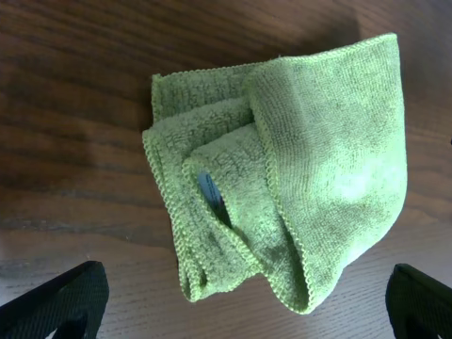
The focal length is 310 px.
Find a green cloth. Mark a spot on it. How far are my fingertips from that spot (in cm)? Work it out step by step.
Where the fingertips would meet: at (241, 278), depth ≈ 9.5 cm
Green cloth: at (282, 125), depth ≈ 14.1 cm
Ahead = object depth − fingertip depth = 14.1 − 9.5 = 4.6 cm
Right of the fingertips ≈ 1.9 cm
Down from the fingertips ≈ -5.4 cm
Total distance = √(ahead² + right² + down²) = √(4.6² + 1.9² + (-5.4)²) = 7.3 cm
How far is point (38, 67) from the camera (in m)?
0.116
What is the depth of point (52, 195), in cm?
12.3
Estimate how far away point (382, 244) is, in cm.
26.3
